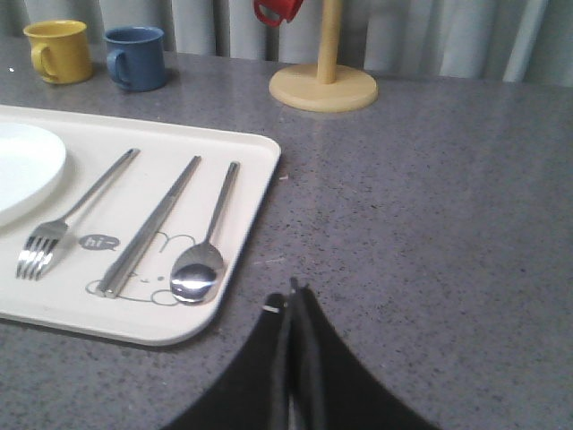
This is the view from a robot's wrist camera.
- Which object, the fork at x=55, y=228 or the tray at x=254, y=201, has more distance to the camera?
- The tray.
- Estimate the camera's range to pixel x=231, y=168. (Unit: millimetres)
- 433 mm.
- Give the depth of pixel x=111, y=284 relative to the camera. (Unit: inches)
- 12.1 in.
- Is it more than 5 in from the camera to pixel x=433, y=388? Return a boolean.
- True
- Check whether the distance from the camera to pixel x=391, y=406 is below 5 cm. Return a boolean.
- False
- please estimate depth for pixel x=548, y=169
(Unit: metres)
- 0.453 m.
